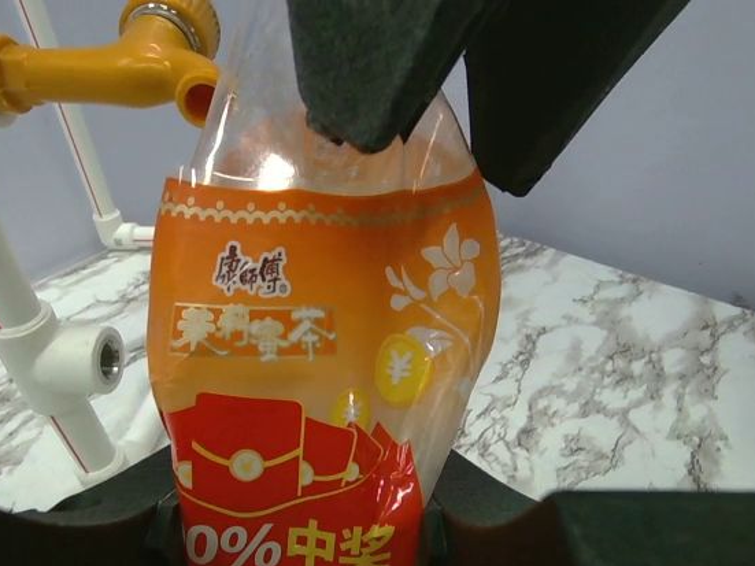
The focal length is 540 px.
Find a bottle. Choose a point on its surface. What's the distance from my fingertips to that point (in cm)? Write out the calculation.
Where the fingertips would meet: pixel (317, 403), depth ≈ 14.9 cm
Bottle: pixel (326, 281), depth ≈ 7.1 cm
Forward = object depth − fingertip depth = 7.1 − 14.9 = -7.8 cm
Right of the fingertips ≈ 0.5 cm
Down from the fingertips ≈ -2.6 cm
Distance = √(forward² + right² + down²) = √((-7.8)² + 0.5² + (-2.6)²) = 8.2 cm
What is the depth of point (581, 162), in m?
0.63
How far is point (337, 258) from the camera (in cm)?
7.2
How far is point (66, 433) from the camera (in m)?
0.33
